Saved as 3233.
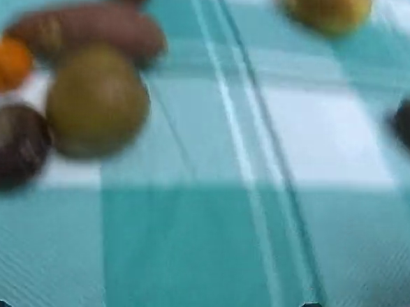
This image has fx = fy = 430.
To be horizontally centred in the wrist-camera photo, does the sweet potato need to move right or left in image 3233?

right

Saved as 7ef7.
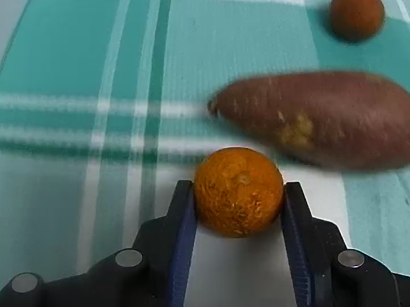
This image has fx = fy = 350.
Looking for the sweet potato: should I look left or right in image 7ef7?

right

